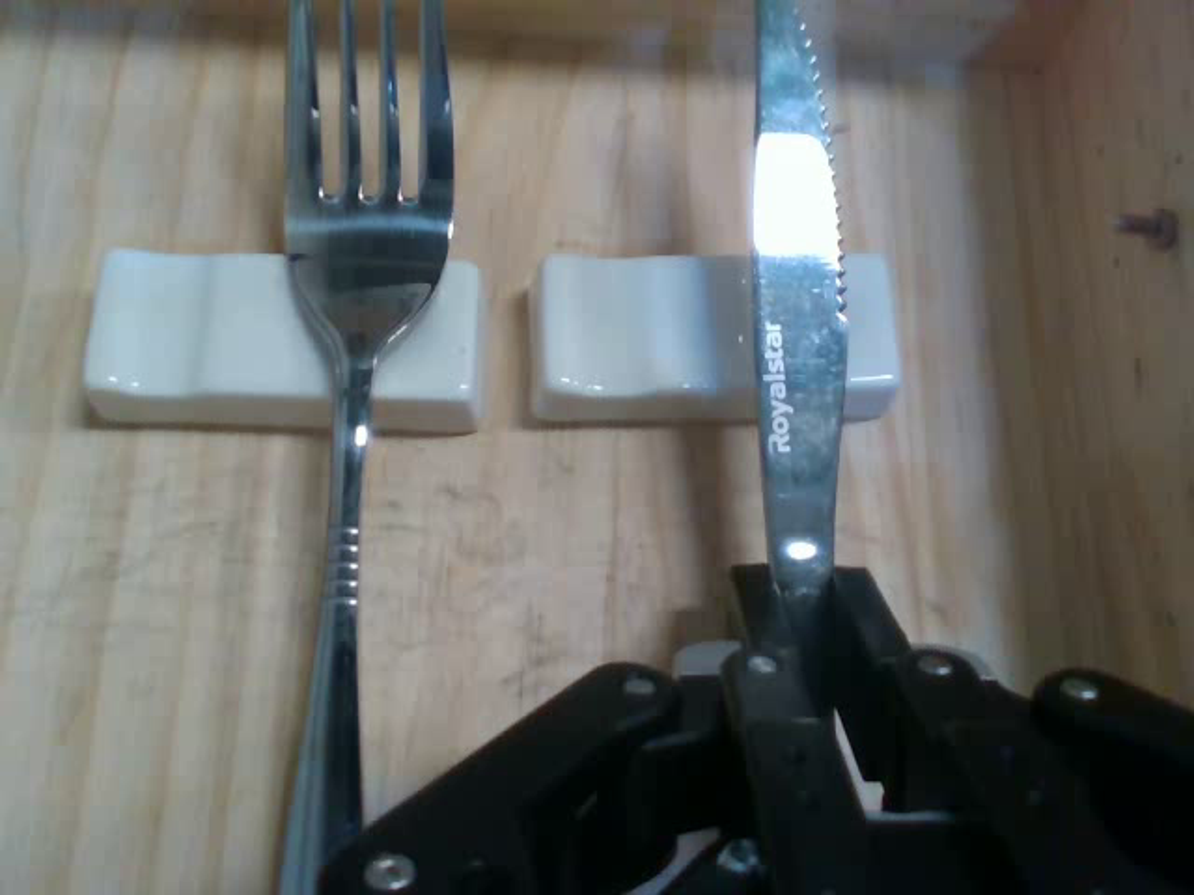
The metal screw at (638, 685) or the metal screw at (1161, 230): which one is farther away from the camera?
the metal screw at (1161, 230)
